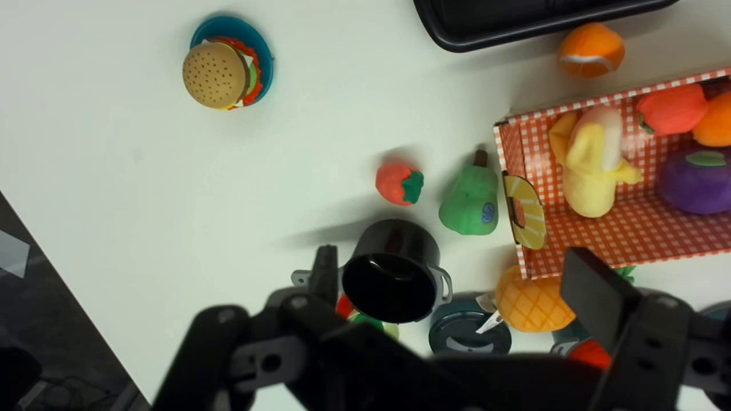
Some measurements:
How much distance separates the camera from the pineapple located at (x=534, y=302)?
0.494 m
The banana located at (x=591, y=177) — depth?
0.415 m
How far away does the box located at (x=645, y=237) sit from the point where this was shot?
0.440 m
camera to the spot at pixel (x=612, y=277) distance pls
0.130 m
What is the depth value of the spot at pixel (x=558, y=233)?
0.478 m
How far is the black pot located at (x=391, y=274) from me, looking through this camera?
0.586 m
